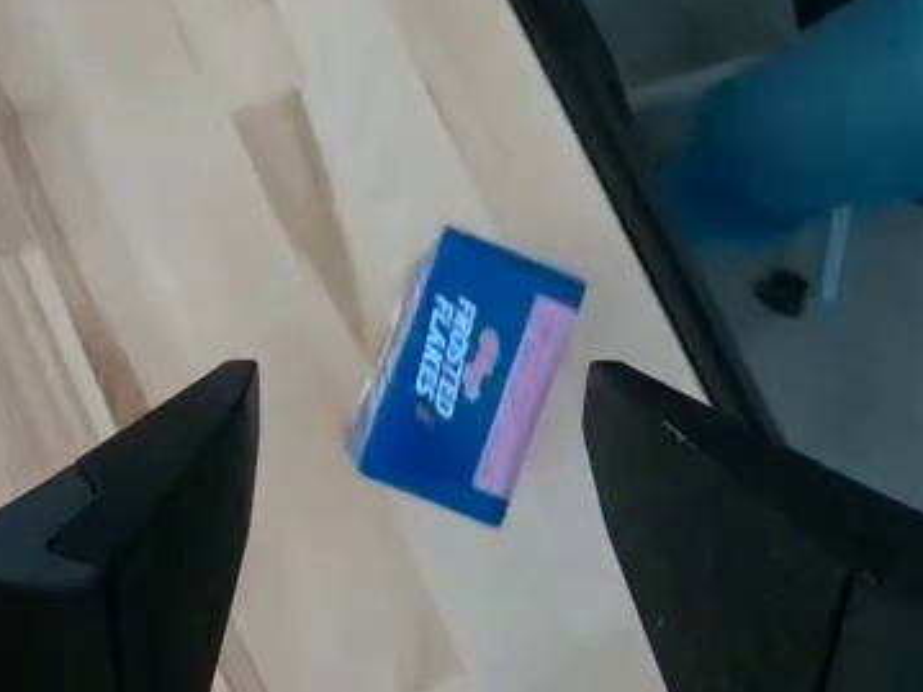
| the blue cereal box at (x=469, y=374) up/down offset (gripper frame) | Down by 5.2 cm. |
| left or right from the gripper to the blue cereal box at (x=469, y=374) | Right. |
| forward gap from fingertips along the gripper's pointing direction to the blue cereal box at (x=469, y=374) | 10.6 cm. |
